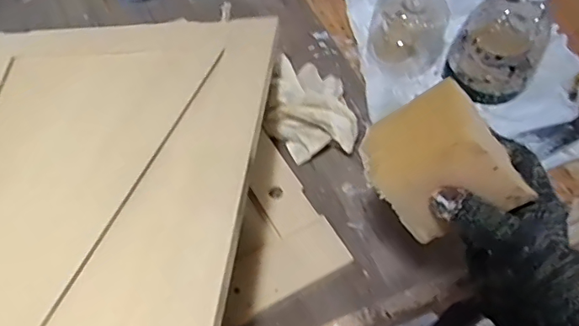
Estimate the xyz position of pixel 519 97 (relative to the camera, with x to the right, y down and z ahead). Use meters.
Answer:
(0.277, -0.079, 0.628)

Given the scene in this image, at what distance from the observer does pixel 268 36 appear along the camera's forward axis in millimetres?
527

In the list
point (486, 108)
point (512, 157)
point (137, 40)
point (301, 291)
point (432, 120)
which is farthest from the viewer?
point (486, 108)

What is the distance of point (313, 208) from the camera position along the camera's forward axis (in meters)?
0.516

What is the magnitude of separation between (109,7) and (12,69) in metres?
0.191

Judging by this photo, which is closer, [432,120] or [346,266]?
[432,120]

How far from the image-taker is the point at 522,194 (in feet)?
1.055

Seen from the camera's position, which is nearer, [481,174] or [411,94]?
[481,174]

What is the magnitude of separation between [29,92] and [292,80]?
0.888 ft

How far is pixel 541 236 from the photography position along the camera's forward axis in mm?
321

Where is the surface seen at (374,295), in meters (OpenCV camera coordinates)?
(0.080, 0.124, 0.493)

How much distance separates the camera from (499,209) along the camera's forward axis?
1.076ft

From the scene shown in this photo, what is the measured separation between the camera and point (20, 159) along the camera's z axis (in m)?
0.434

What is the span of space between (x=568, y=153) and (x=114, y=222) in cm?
49.2

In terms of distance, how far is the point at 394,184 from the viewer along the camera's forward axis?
331 mm

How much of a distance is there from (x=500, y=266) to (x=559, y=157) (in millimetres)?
327

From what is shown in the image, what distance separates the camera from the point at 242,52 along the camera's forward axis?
51.3 cm

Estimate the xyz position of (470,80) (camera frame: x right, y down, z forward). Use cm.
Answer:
(21.4, -9.8, 61.5)

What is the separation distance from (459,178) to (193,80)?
276 mm

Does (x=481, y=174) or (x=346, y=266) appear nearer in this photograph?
(x=481, y=174)

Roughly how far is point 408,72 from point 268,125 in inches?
7.89

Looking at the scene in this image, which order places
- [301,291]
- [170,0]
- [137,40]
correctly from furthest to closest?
[170,0], [137,40], [301,291]

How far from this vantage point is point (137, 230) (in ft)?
1.246
